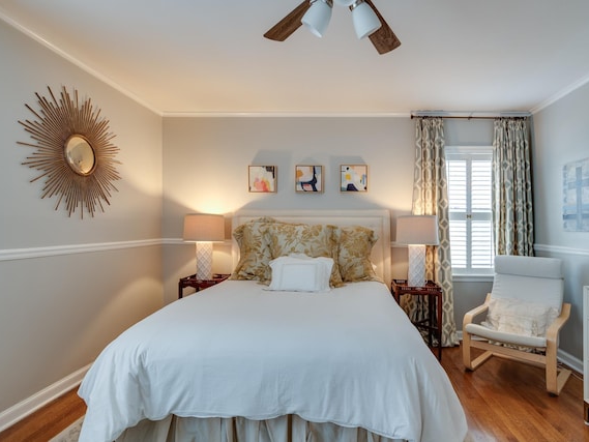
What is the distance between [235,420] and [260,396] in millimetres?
307

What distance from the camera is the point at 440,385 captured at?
1481mm

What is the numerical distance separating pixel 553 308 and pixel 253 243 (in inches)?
111

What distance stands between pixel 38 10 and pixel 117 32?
44 cm

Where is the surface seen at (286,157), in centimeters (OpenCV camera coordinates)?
(-10, -76, 375)

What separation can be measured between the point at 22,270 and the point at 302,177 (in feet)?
8.71

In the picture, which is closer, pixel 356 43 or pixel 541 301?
pixel 356 43

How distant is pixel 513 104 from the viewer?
11.1 feet

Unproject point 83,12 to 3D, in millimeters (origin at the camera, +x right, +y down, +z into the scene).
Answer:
(-1363, -1343, 2013)

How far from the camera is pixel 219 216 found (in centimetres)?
347

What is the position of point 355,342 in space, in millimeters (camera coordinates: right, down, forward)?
(305, 606, 1563)

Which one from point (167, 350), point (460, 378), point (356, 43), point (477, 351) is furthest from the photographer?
point (477, 351)

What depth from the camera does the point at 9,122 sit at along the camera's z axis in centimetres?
209

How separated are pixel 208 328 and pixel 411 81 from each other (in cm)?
272

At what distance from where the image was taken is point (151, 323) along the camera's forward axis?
178 centimetres

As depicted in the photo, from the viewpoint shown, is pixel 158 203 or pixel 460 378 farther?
pixel 158 203

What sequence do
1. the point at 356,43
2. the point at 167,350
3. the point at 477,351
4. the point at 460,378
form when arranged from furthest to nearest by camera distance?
the point at 477,351 > the point at 460,378 > the point at 356,43 > the point at 167,350

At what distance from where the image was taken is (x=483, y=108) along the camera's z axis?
11.5ft

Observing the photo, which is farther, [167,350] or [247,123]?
[247,123]

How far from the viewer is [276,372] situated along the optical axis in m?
1.51

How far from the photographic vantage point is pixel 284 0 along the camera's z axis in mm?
1879

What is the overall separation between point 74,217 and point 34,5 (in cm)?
148

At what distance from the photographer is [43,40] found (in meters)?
2.31
